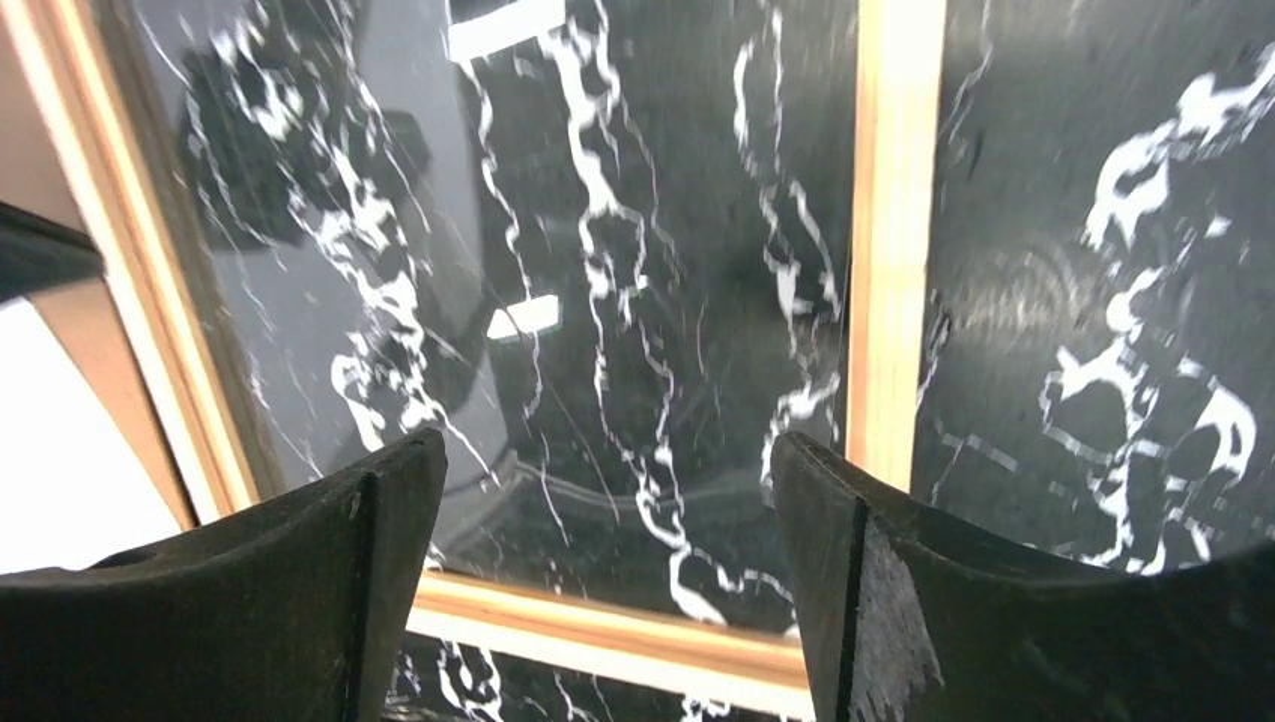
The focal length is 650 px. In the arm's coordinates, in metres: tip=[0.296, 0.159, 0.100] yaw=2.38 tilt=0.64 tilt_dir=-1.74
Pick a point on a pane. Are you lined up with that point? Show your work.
Pane: at (528, 226)
Where the gripper would land if lowered straight down: (707, 338)
Error right in the picture ≈ -0.066 m
Error up in the picture ≈ 0.036 m
Picture right, in the arm's axes = (cos(yaw), sin(yaw)) = (cos(2.38), sin(2.38)) = (-0.724, 0.690)
Picture up, in the arm's axes = (-sin(yaw), cos(yaw)) = (-0.690, -0.724)
Move = error right × picture right + error up × picture up = -0.066 × (-0.724, 0.690) + 0.036 × (-0.690, -0.724) = (0.023, -0.072) m
Goal = tip + move = (0.296, 0.159) + (0.023, -0.072) = (0.319, 0.087) m
Distance to move = √(0.023² + (-0.072)²) = 0.076 m
Lined up (within 0.02 m)? 0.076 ≥ 0.02, so no
